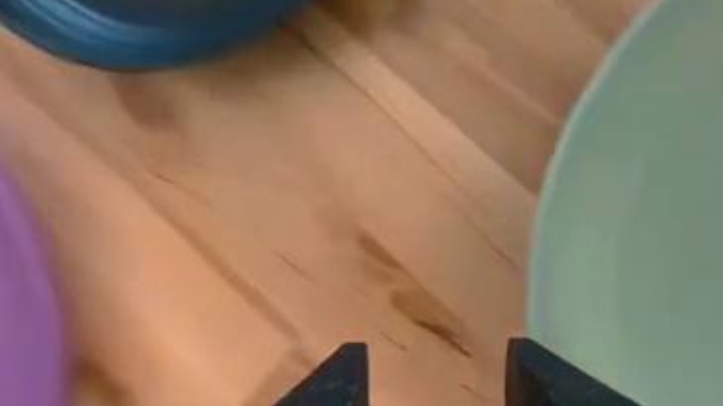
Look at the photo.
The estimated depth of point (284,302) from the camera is 0.23 m.
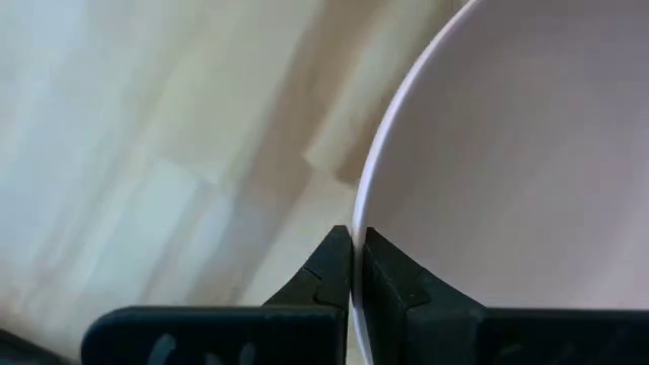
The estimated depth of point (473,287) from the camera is 0.14 m.
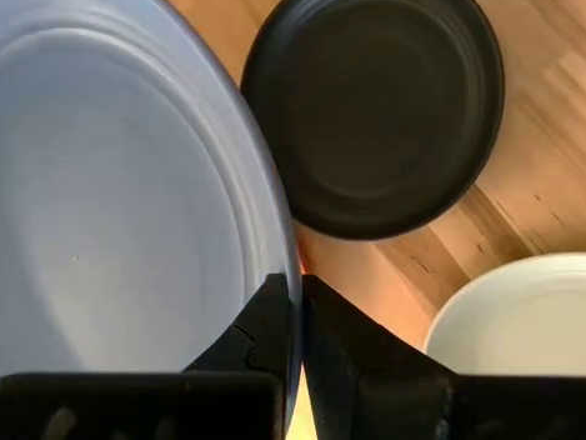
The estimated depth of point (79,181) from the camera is 0.14 m.
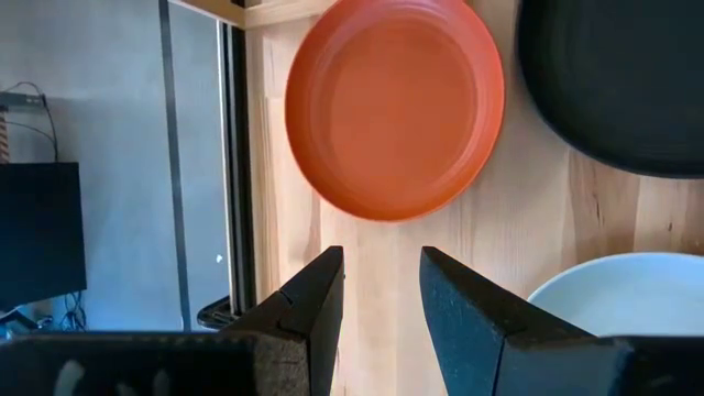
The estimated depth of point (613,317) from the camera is 0.26 m.
